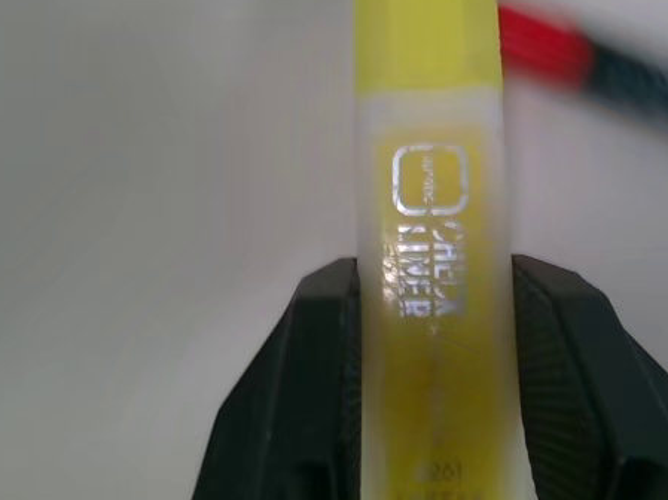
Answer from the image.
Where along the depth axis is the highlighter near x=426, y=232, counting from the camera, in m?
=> Roughly 0.087 m from the viewpoint.
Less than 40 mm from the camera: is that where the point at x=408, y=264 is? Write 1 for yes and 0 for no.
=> 0
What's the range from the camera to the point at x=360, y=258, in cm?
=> Estimated at 9.0 cm.
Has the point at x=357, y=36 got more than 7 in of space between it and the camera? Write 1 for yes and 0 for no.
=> 0
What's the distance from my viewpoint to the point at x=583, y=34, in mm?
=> It's roughly 148 mm from the lens.
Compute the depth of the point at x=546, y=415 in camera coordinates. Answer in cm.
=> 7.3 cm or so.
